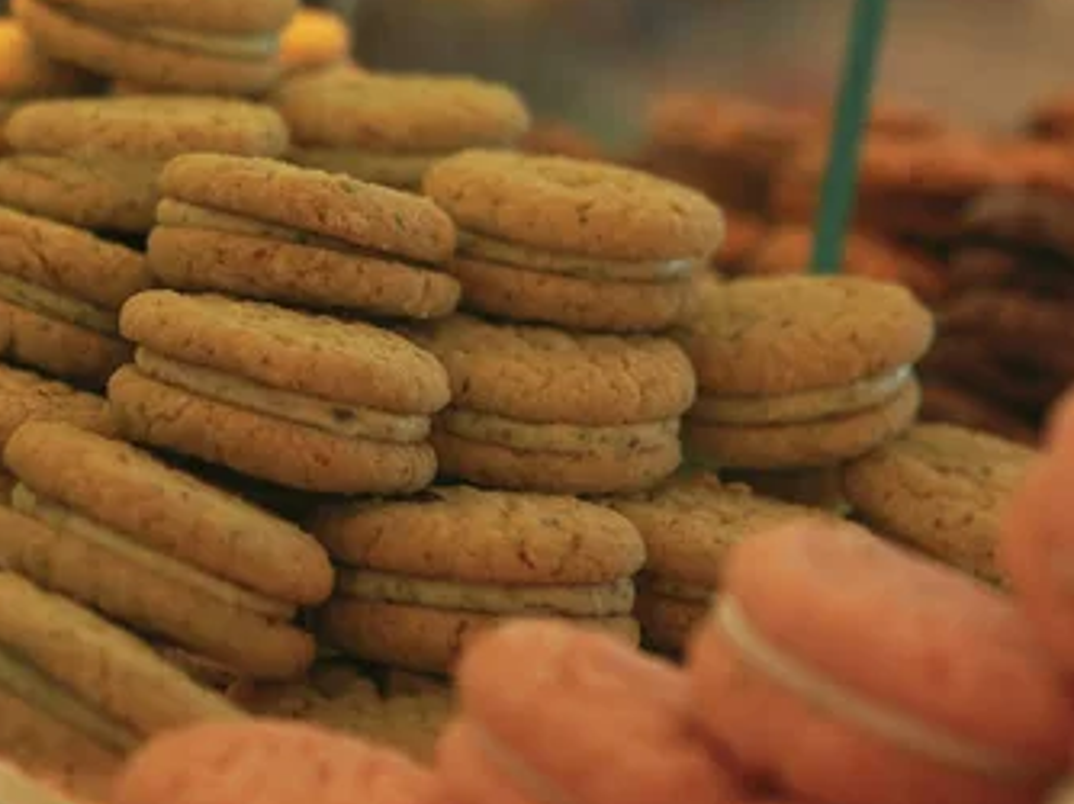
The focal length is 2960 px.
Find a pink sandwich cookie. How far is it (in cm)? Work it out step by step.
Pixel: (885, 689)
Edge pixels: (718, 596), (1049, 786)
Apparent span = sqrt((1049 - 718)^2 + (786 - 596)^2) = 382 px
True span ≈ 6.0 cm
Depth = focal length * true span / apparent span = 2960 * 6.0 / 382 = 46.5 cm
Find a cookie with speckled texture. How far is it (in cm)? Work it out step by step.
Pixel: (940, 493)
Edge pixels: (844, 480), (1004, 503)
Apparent span = sqrt((1004 - 844)^2 + (503 - 480)^2) = 162 px
True span ≈ 4.0 cm
Depth = focal length * true span / apparent span = 2960 * 4.0 / 162 = 73.1 cm
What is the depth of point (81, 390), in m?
0.693
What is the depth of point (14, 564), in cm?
63.8
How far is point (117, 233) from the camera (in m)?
0.711
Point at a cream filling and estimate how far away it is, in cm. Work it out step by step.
Pixel: (866, 709)
Edge pixels: (712, 619), (1040, 779)
Apparent span = sqrt((1040 - 712)^2 + (779 - 619)^2) = 365 px
True span ≈ 5.8 cm
Depth = focal length * true span / apparent span = 2960 * 5.8 / 365 = 47.0 cm
